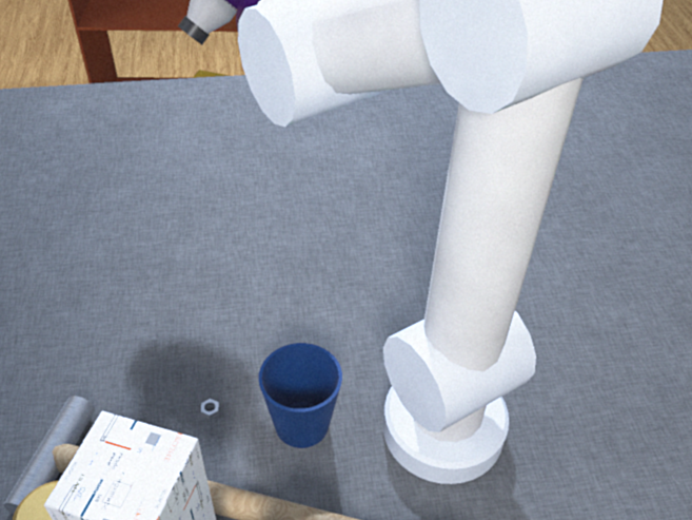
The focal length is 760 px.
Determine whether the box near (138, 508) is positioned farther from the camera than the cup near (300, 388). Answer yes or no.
No.

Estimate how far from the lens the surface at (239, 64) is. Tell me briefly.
About 89.6 inches from the camera.

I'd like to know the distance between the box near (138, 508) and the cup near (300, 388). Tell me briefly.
Straight line: 11.4 inches.

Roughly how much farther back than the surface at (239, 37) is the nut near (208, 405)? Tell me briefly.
6.1 inches behind.

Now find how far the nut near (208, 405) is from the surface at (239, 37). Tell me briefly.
It comes to 13.7 inches.

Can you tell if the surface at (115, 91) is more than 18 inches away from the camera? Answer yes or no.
Yes.

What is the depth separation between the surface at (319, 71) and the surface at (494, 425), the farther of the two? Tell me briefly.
It's 6.1 inches deeper.

